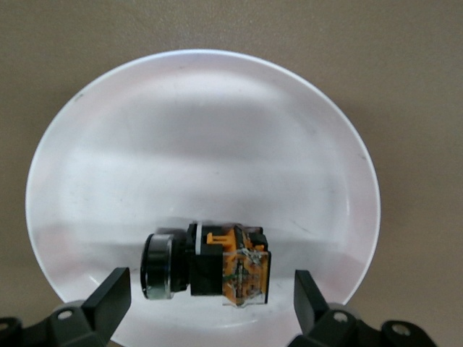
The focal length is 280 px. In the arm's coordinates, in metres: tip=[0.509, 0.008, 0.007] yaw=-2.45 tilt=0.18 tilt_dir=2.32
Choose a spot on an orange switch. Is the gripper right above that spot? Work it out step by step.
Orange switch: at (218, 262)
Going straight down, the gripper lands at: (214, 276)
Gap right in the image ~ 0.002 m
Gap up in the image ~ 0.020 m
Image right, in the arm's axes = (cos(yaw), sin(yaw)) = (cos(-2.45), sin(-2.45)) = (-0.770, -0.638)
Image up, in the arm's axes = (-sin(yaw), cos(yaw)) = (0.638, -0.770)
Move = gap right * image right + gap up * image up = 0.002 * (-0.770, -0.638) + 0.020 * (0.638, -0.770) = (0.011, -0.017) m
Goal = tip + move = (0.509, 0.008) + (0.011, -0.017) = (0.520, -0.009) m
Distance to move = sqrt(0.011**2 + (-0.017)**2) = 0.02025 m
Lined up (within 0.02 m)? 0.02025 >= 0.02, so no
